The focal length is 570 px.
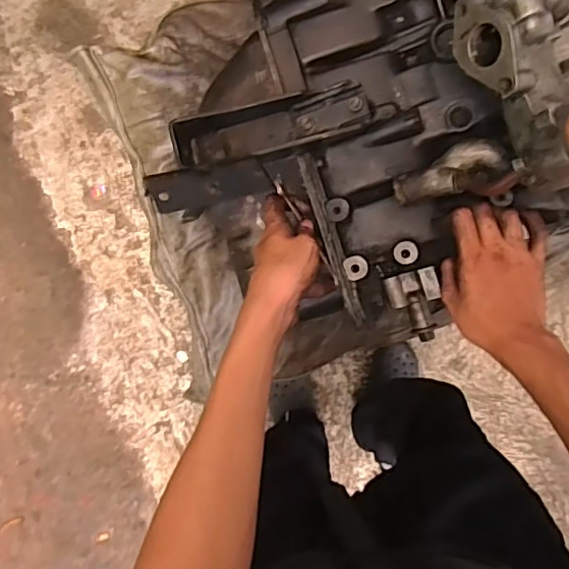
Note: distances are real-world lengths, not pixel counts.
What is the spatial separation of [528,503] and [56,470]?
966 millimetres

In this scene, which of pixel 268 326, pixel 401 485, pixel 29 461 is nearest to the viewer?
pixel 268 326

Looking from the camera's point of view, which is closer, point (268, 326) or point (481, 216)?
point (268, 326)

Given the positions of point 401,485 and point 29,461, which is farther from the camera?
point 29,461

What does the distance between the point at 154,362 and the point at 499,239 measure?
0.915 metres

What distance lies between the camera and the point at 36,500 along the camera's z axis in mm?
1220

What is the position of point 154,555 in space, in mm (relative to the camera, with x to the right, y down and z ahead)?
(-83, 170, 371)

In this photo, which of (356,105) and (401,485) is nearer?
(356,105)

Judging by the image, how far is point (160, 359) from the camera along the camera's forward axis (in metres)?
1.277

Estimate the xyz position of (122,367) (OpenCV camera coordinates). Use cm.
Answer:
(-35.6, 18.0, 125.0)

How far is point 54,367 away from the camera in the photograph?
47.98 inches

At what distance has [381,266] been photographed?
0.582m

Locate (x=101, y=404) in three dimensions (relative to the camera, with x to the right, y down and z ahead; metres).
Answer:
(-0.400, 0.259, 1.245)

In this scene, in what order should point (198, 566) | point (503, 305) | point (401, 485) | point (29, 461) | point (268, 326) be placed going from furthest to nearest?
point (29, 461) → point (401, 485) → point (503, 305) → point (268, 326) → point (198, 566)

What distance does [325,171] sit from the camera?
0.573m

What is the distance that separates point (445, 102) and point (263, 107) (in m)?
0.179

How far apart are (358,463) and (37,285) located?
0.798 metres

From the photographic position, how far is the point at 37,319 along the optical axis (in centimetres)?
121.1

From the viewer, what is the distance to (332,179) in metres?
0.575

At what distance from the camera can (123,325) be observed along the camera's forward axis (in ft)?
4.117

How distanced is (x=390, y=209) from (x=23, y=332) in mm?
939

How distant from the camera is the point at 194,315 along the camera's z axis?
0.744 metres

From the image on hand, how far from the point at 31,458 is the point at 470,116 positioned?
1.113 metres
